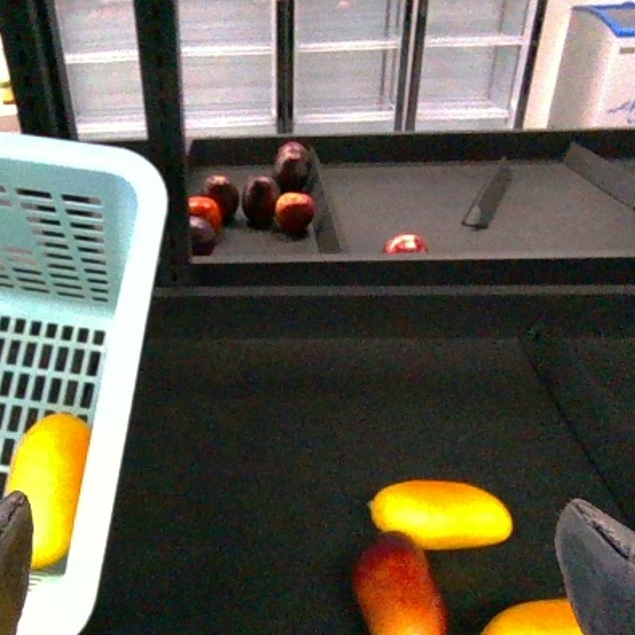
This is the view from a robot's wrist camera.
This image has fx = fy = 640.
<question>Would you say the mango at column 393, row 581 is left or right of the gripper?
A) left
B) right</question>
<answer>B) right</answer>
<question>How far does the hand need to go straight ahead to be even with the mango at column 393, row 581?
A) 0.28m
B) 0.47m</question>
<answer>A) 0.28m</answer>
